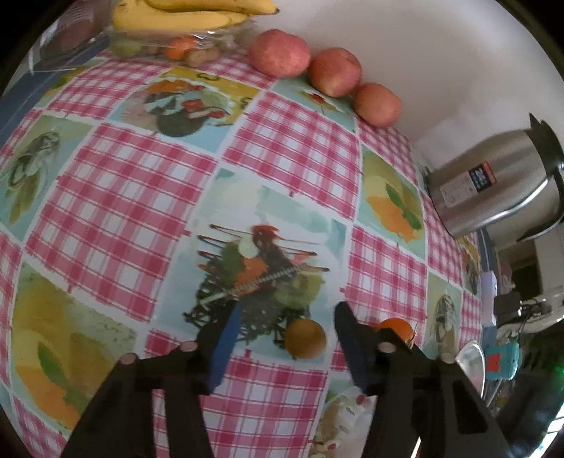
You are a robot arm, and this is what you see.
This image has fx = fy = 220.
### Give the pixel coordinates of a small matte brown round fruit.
(305, 339)

